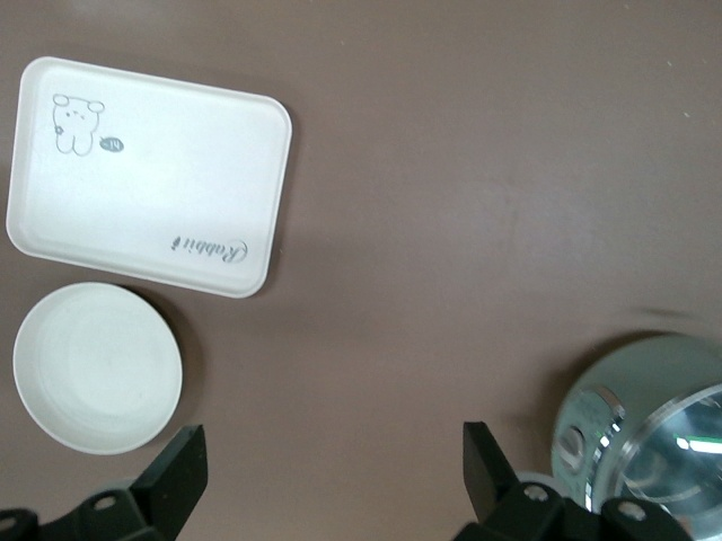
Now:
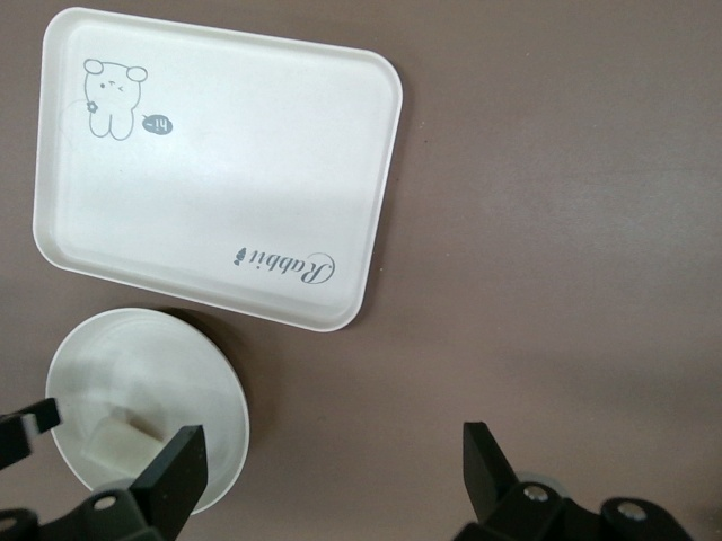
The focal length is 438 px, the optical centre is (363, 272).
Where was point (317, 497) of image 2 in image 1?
[237, 430]
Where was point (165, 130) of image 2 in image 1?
[117, 148]
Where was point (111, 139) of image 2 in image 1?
[73, 154]
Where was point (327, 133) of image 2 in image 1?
[240, 153]
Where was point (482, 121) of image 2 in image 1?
[347, 145]
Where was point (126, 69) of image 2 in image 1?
[87, 103]
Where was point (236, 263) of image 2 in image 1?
[173, 248]
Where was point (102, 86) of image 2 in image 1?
[67, 115]
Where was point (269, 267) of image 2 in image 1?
[198, 251]
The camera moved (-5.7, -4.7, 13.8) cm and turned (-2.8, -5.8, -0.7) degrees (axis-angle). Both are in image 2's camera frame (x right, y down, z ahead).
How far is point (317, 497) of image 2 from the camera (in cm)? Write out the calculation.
In image 1: (237, 430)
Lens distortion: small
With the camera's turn undone = (237, 430) rotated by (2.8, 5.8, 0.7) degrees = (284, 402)
Shift in y = 402 − 497 = -95 px
Pixels from centre = 402 − 272 = 130 px
Depth = (focal length × move down − pixels from centre × move ahead) / shift = (438 × (-4.7) − 130 × 13.8) / (-95) = (-2058.6 − 1794) / (-95) = -3852.6 / (-95) = 40.6 cm
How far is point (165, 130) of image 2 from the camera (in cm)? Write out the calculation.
In image 1: (117, 148)
Lens distortion: small
With the camera's turn undone = (117, 148) rotated by (2.8, 5.8, 0.7) degrees = (171, 129)
Shift in x = 171 − 165 = 6 px, too small to triangulate
Depth by eye ≈ 36.7 cm
